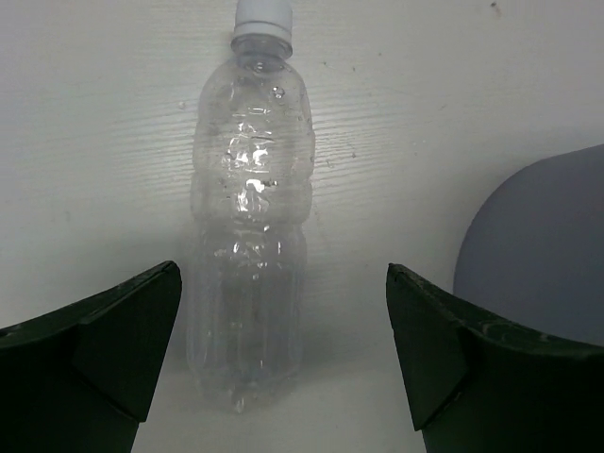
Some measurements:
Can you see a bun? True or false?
False

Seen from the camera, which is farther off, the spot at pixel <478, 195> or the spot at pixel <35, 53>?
The spot at pixel <478, 195>

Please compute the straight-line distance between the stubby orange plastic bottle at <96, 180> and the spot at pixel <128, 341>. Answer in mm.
Not found

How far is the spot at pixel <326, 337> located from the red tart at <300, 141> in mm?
Red tart not found

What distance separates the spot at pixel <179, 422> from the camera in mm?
235 millimeters

